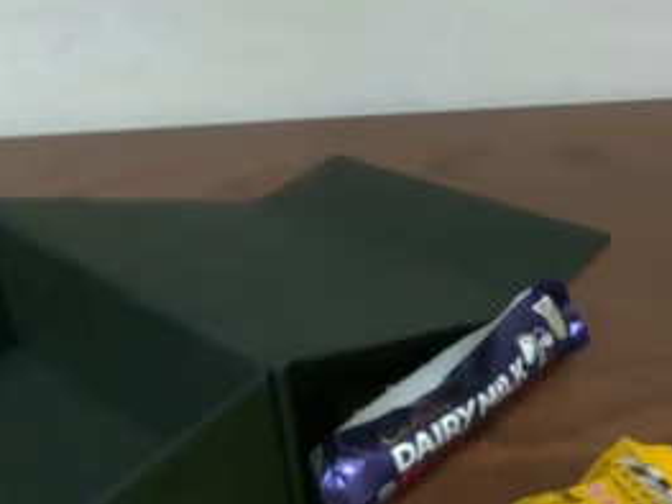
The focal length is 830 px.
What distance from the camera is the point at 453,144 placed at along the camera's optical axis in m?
0.554

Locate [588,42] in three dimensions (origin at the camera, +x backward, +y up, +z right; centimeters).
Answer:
(-54.9, 14.1, 17.1)

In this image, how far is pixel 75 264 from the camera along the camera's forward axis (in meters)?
0.335

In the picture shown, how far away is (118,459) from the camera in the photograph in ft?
1.121

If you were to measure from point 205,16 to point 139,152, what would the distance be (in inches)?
4.18

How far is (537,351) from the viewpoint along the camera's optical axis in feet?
1.126

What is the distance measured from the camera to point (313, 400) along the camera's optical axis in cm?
28.6

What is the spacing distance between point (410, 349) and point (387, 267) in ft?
0.310

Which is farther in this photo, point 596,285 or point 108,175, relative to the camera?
point 108,175

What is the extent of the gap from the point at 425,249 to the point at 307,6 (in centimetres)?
20.9

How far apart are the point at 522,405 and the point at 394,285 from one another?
8.3 centimetres

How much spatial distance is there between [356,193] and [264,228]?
8.7cm

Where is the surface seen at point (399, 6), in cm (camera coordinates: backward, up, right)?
(-54.7, 16.4, 4.3)

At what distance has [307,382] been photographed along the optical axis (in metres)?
0.279

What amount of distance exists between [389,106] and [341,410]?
1.048 feet

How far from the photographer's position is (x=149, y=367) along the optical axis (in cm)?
32.7

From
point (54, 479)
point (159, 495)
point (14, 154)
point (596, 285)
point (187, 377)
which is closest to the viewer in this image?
point (159, 495)

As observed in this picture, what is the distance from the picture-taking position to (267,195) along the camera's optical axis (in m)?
0.515

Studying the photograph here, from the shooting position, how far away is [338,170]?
0.536 metres

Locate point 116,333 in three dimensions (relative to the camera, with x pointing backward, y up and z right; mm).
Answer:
(-333, -32, -87)

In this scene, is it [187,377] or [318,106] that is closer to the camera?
[187,377]

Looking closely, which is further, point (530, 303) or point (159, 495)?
point (530, 303)

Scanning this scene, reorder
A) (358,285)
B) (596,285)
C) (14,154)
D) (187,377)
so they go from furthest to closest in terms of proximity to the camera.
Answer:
1. (14,154)
2. (596,285)
3. (358,285)
4. (187,377)
